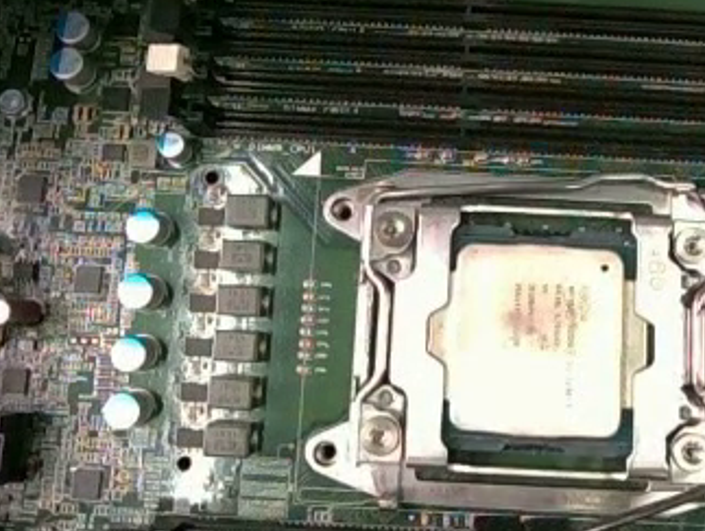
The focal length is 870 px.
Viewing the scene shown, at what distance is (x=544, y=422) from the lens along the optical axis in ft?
0.63

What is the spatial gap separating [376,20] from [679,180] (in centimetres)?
8.3

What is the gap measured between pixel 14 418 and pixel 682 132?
6.59 inches

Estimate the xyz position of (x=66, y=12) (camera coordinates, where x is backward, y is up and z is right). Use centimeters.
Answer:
(-21.9, 6.3, -7.1)

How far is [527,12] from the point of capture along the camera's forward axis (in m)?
0.20

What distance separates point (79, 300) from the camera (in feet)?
0.70

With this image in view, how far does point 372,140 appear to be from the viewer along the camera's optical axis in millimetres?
206

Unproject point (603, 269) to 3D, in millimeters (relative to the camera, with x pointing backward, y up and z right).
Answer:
(-191, -1, 57)

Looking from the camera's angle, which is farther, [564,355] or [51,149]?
[51,149]

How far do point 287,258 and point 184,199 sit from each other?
2.9cm

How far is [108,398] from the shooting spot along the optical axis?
8.25 inches

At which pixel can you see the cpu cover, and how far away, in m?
(391, 337), 0.199 m

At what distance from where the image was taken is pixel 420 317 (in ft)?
0.65

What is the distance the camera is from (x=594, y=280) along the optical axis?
19.1 cm

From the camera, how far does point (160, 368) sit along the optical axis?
209mm

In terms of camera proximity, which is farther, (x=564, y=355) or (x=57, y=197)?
(x=57, y=197)

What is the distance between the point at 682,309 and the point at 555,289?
2.9 cm
